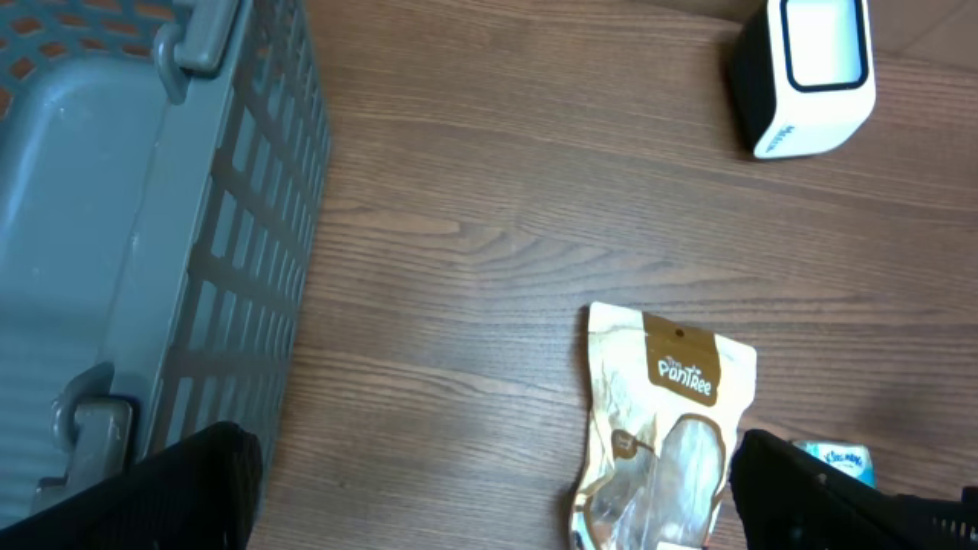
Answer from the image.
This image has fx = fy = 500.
horizontal and vertical TCP correction for the grey basket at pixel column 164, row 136 ... 10.5 cm left; 4.3 cm up
jaw tips to the grey basket forward along the approach axis ... 9.1 cm
the brown snack pouch offset from gripper (L/R) ... 13.7 cm right
tool tip to the brown snack pouch along axis ... 23.1 cm
